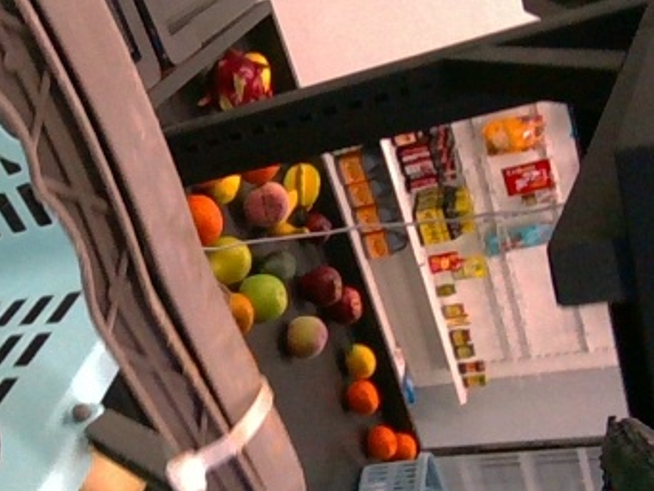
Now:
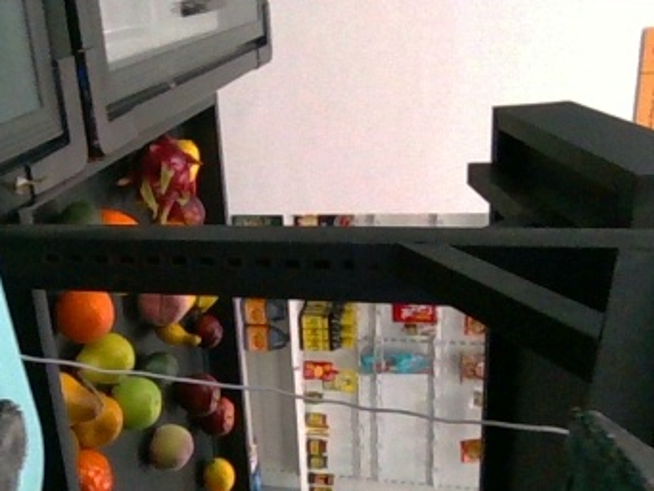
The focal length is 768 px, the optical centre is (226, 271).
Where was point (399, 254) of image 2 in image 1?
[447, 66]
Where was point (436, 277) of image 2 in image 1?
[482, 76]
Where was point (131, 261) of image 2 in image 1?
[217, 144]
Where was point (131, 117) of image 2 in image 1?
[191, 29]
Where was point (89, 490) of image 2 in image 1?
hidden
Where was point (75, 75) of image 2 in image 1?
out of view
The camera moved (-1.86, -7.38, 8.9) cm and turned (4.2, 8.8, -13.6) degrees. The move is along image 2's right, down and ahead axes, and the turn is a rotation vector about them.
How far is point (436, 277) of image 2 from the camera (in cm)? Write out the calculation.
Same point in image 1: (482, 76)
Lens distortion: small
Corrected for the turn = (482, 76) rotated by (-4.2, -8.8, 13.6) degrees = (385, 189)
Disparity in y = 189 - 277 = -88 px
Pixels from centre = 189 - 271 = -82 px
Depth = (focal length · move down - pixels from centre · move ahead) / disparity = (768 · (-7.38) - (-82) · 8.9) / (-88) = (-5667.84 - (-729.8)) / (-88) = -4938.04 / (-88) = 56.1 cm
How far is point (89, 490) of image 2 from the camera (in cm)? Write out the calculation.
Same point in image 1: hidden, so can't triangulate
Depth ≈ 99.0 cm
